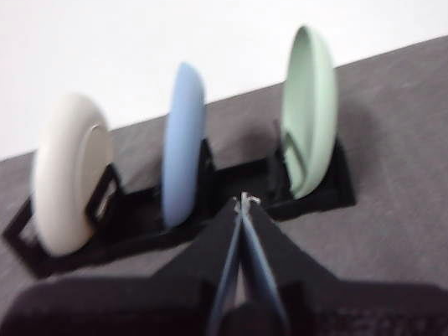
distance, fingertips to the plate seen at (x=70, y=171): 31.7 cm
